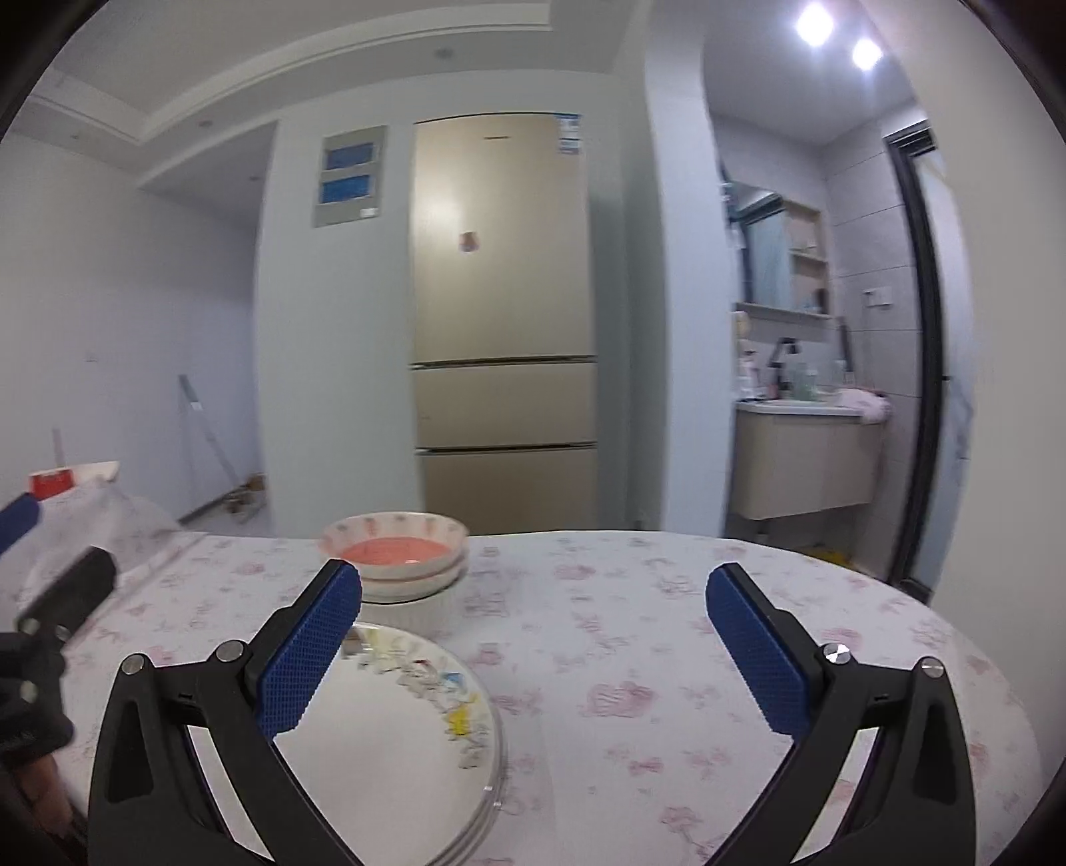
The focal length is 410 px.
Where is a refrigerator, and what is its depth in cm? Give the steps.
Location: (505, 353)
Opposite edges: (414, 328), (592, 318)
Size in pixels = sqrt((592 - 414)^2 + (328 - 318)^2) = 178 px
Actual size: about 50.8 cm
Distance = focal length * actual size / size in pixels = 410 * 50.8 / 178 = 117.0 cm
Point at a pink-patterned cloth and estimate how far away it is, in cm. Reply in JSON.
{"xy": [641, 747], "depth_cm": 19.3}
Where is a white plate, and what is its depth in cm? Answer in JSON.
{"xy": [394, 750], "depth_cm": 17.6}
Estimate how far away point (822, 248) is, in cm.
154.8
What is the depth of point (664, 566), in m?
0.43
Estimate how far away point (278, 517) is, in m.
1.71
